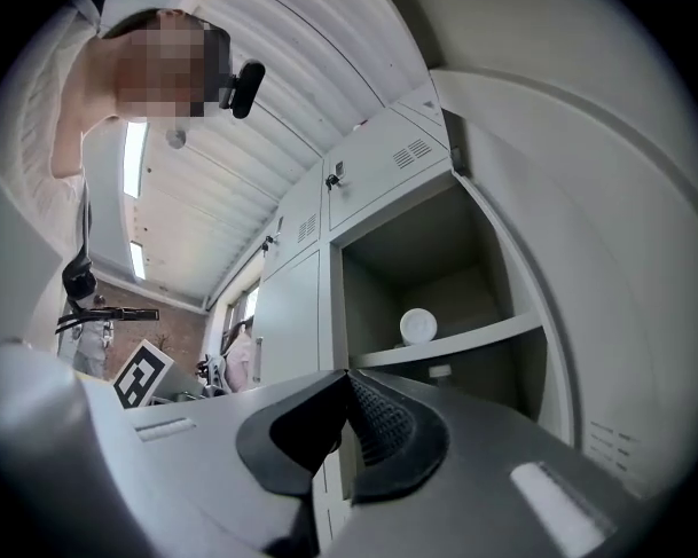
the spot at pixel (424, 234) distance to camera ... 1.2 ft
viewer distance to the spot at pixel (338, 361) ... 0.8 ft
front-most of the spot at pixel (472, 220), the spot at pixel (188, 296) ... the spot at pixel (472, 220)
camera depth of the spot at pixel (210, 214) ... 5.7 ft
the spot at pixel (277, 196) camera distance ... 5.7 ft
